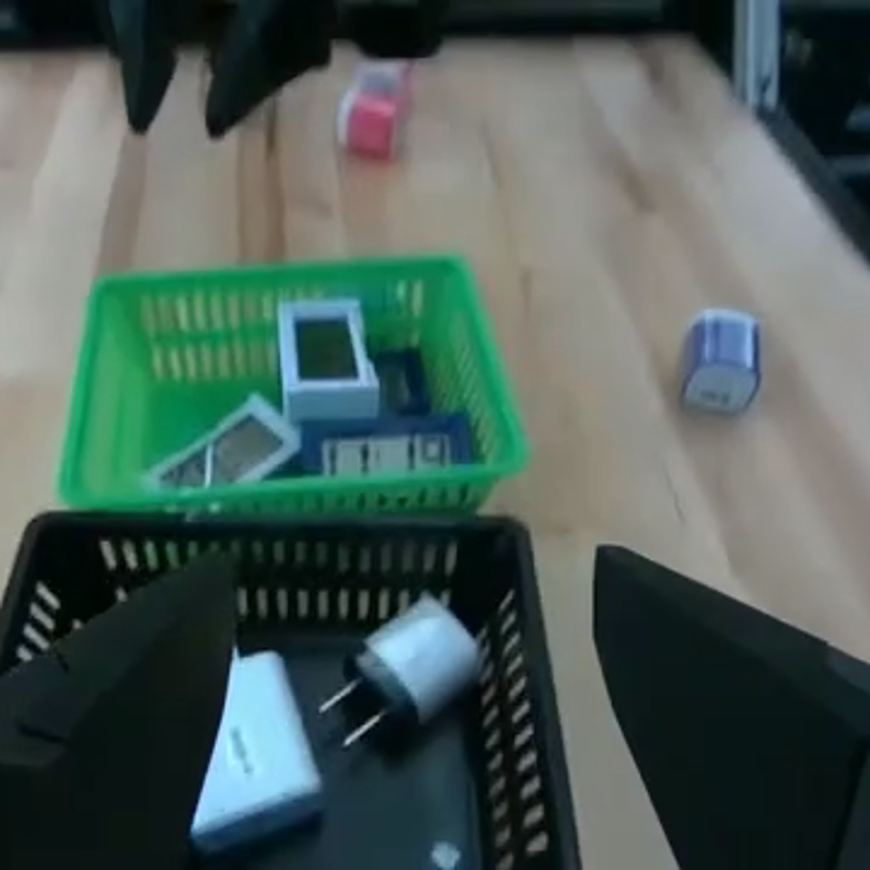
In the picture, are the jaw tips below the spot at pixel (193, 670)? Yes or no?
No.
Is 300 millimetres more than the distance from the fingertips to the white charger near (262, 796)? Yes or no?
yes
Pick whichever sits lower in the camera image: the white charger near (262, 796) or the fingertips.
In the camera image, the white charger near (262, 796) appears lower than the fingertips.
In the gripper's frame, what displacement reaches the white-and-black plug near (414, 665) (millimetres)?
It's 10 millimetres right, 88 millimetres down and 102 millimetres forward.
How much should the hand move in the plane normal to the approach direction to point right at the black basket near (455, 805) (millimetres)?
To center the black basket near (455, 805) on the tool axis, the gripper moves 22 millimetres right and 129 millimetres down.
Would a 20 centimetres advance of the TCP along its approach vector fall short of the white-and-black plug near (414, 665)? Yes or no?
no
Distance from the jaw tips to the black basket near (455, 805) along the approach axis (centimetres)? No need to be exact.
Looks like 9 centimetres.
